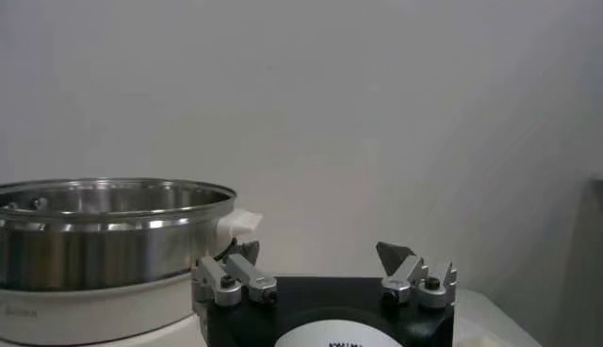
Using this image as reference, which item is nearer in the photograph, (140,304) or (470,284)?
(140,304)

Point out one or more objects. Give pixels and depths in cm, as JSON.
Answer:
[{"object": "steamer", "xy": [105, 227], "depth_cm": 29.4}]

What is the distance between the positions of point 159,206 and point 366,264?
472 mm

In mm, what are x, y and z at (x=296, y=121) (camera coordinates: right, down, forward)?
(-20, -127, 709)

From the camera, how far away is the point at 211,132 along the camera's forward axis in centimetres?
71.2

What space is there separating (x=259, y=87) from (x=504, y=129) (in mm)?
569

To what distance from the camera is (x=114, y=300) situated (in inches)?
12.00

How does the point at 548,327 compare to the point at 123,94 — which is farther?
the point at 548,327

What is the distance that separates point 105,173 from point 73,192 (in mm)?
263

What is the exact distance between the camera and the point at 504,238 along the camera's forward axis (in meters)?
0.75

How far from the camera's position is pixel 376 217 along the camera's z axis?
73.5 cm

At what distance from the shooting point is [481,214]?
73.9cm

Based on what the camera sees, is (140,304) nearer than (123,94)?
Yes

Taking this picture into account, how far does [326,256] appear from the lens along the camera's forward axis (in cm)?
73.6

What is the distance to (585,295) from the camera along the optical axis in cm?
76.6

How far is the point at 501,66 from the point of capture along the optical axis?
698 mm

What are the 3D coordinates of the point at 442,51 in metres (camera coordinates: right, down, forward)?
(0.307, -0.280, 0.693)

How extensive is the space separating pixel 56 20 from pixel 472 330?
1.03 m
